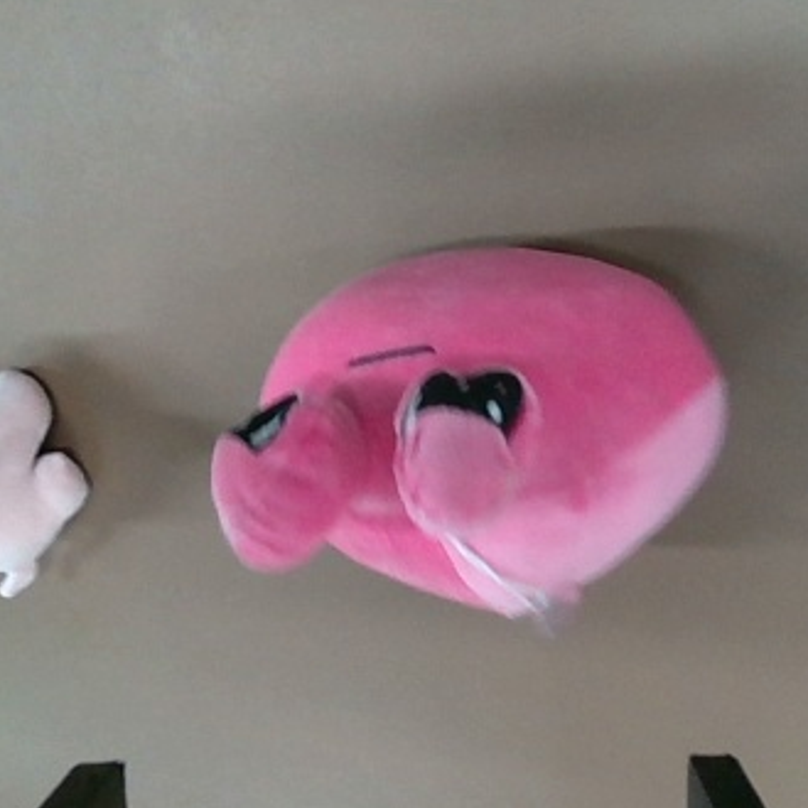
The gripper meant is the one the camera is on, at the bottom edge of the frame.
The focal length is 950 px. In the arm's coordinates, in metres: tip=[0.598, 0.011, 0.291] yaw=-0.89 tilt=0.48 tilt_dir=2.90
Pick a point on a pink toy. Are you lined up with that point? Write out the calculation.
Pink toy: at (492, 418)
Going straight down, the gripper lands at: (652, 394)
Gap right in the picture ≈ -0.032 m
Gap up in the picture ≈ 0.014 m (measured parallel to the ground, though from here the point appears below the landing spot)
Picture right, in the arm's axes = (cos(yaw), sin(yaw)) = (cos(-0.89), sin(-0.89)) = (0.629, -0.777)
Picture up, in the arm's axes = (-sin(yaw), cos(yaw)) = (0.777, 0.629)
Move = gap right * picture right + gap up * picture up = -0.032 * (0.629, -0.777) + 0.014 * (0.777, 0.629) = (-0.009, 0.034) m
New position = tip + move = (0.598, 0.011) + (-0.009, 0.034) = (0.589, 0.045) m
Distance to move = sqrt((-0.009)^2 + 0.034^2) = 0.035 m
Lined up (within 0.02 m)? 0.035 >= 0.02, so no
